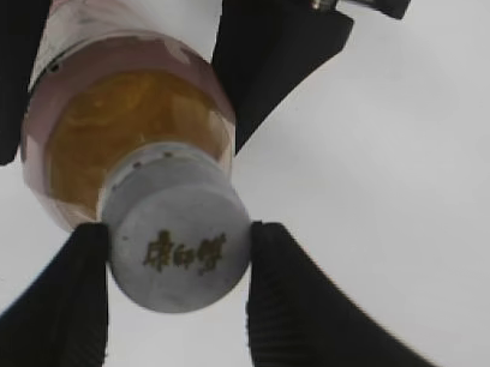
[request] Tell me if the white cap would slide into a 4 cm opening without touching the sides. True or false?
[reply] True
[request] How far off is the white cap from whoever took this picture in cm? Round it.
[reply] 11 cm
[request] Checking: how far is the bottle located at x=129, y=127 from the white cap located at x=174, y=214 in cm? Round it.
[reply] 3 cm
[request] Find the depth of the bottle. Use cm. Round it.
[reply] 14 cm
